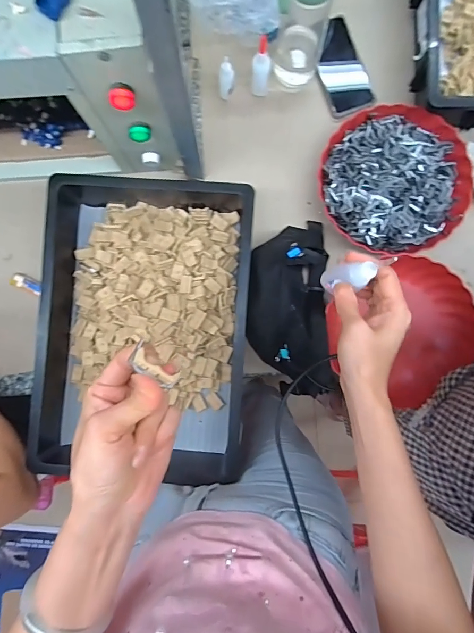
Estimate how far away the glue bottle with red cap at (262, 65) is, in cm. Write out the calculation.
Endpoints: (262, 34), (260, 96)
Real size ≈ 10.0 cm
Apparent size = √((262 - 260)² + (96 - 34)²) = 62 px
Focal length ≈ 360 px
Distance from the camera = focal length × real size / apparent size = 360 × 10.0 / 62 = 58.1 cm
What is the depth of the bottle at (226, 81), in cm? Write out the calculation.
Endpoints: (226, 56), (226, 100)
Real size ≈ 7.1 cm
Apparent size = 100 - 56 = 44 px
Distance from the camera = focal length × real size / apparent size = 360 × 7.1 / 44 = 58.1 cm
